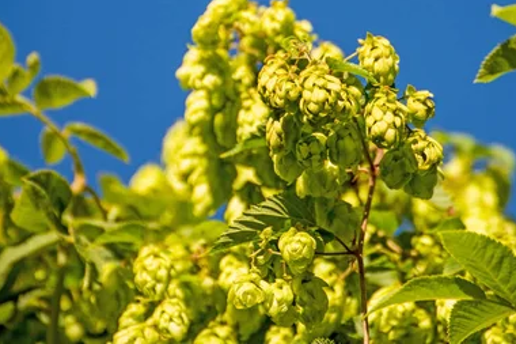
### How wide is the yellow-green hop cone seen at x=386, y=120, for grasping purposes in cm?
Around 1.9 centimeters across.

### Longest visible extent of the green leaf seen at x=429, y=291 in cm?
I'd guess 5.1 centimeters.

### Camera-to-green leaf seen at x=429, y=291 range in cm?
Depth: 69.1 centimeters.

